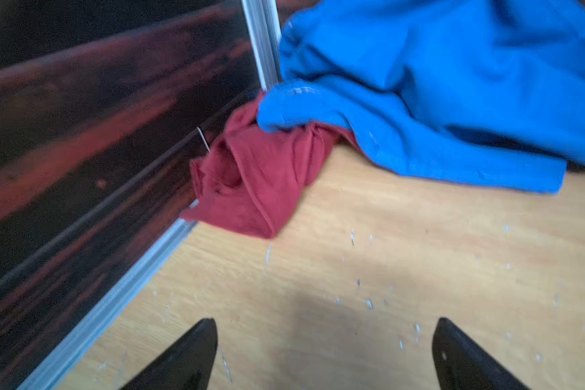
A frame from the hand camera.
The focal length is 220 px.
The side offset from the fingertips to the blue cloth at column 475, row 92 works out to 16 centimeters right.
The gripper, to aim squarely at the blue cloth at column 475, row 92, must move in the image up.
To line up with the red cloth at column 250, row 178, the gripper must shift left.
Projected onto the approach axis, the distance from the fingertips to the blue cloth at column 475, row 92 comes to 18 centimeters.
